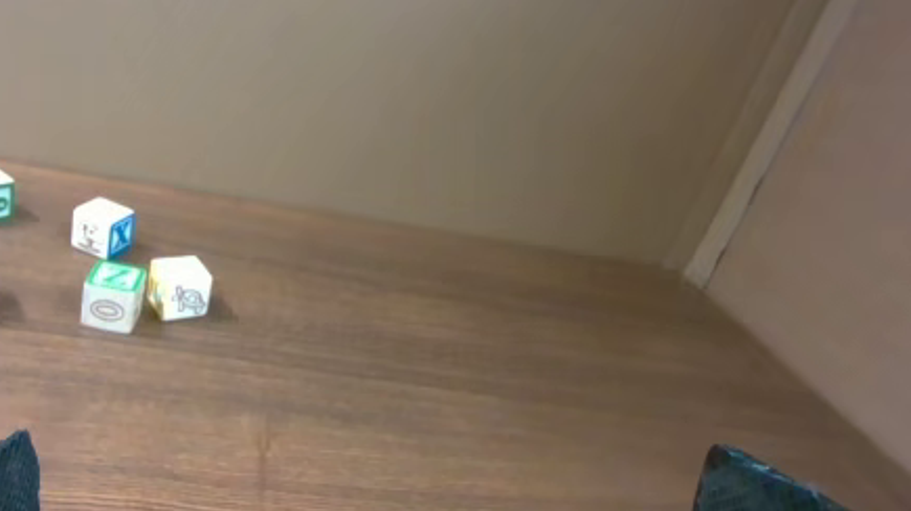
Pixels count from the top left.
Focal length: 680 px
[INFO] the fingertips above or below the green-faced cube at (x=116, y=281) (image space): below
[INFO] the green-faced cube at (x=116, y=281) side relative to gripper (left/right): left
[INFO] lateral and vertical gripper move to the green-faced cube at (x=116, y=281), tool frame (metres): left: 0.152, down: 0.125
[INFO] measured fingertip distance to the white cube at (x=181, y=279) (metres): 0.353
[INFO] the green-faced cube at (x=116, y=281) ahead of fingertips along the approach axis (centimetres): 28.1
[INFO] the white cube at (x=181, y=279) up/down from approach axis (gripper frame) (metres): down: 0.136
